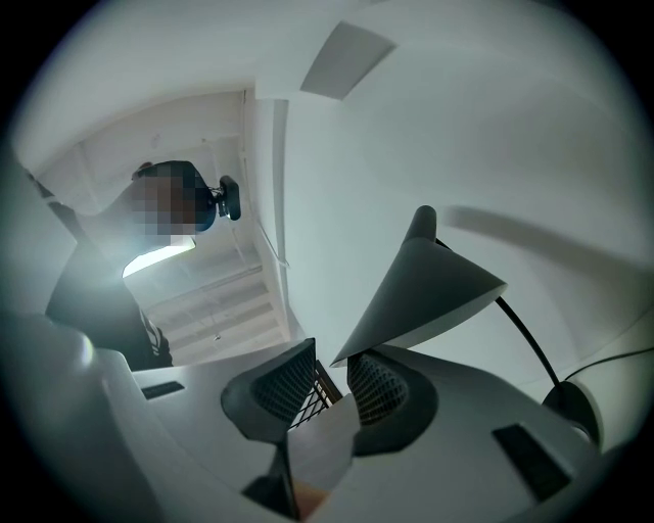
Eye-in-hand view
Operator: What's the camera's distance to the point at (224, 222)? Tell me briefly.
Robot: The depth of the point at (224, 222) is 1.785 metres.
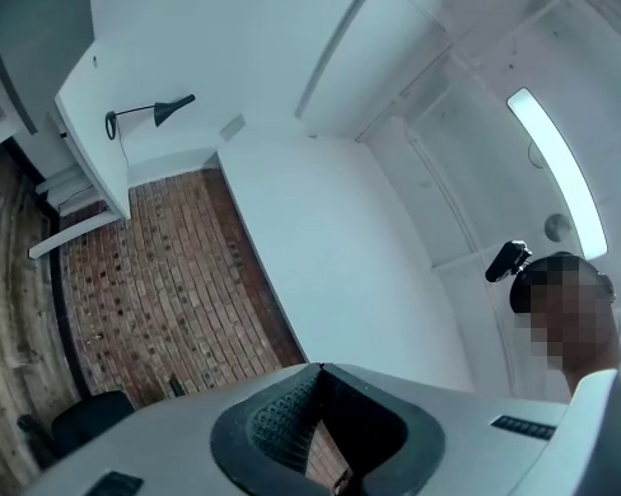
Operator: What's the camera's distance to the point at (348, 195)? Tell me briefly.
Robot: The depth of the point at (348, 195) is 1.589 metres.
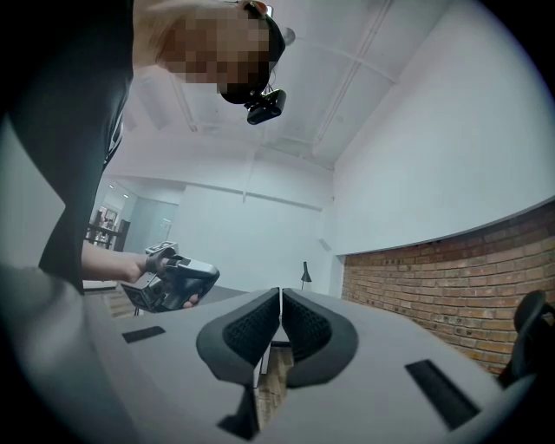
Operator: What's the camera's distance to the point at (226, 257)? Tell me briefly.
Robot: The depth of the point at (226, 257) is 1.544 metres.
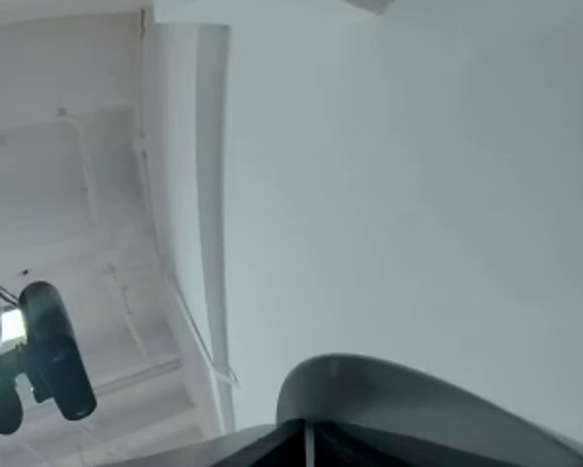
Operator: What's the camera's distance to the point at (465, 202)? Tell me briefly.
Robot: The depth of the point at (465, 202) is 0.229 metres.
